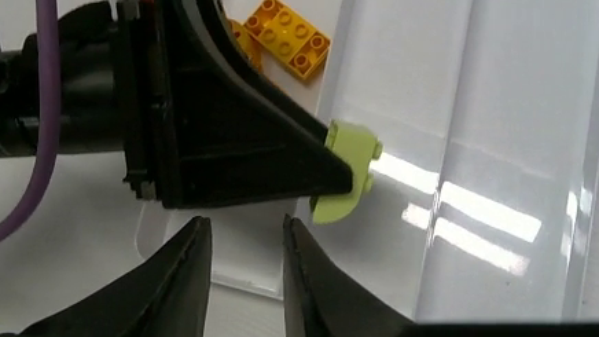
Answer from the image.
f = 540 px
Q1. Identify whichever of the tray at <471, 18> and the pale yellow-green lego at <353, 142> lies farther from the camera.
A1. The tray.

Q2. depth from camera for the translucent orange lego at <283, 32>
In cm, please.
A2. 36.9 cm.

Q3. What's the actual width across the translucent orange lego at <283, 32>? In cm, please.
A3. 3.0 cm.

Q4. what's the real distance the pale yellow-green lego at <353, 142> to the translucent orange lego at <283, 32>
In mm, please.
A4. 141 mm.

